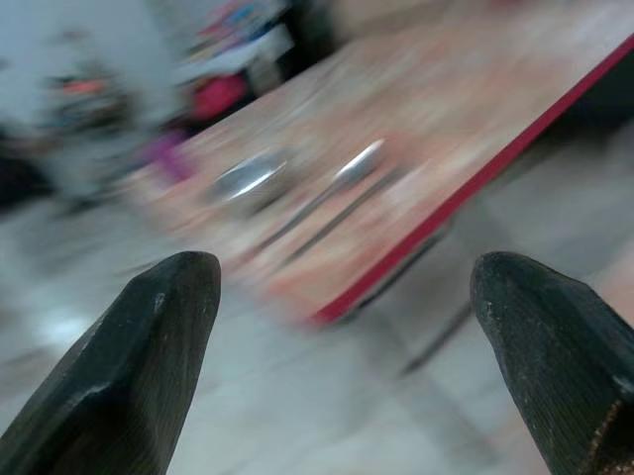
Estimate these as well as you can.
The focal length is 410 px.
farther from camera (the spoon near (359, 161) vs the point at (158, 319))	The spoon near (359, 161).
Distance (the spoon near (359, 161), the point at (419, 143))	7.6 centimeters.
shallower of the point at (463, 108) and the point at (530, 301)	The point at (530, 301).
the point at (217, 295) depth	10.3 centimeters.
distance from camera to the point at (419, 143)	47.0 centimeters.
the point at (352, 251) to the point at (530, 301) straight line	28.0 centimeters.
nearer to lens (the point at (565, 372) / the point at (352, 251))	The point at (565, 372).
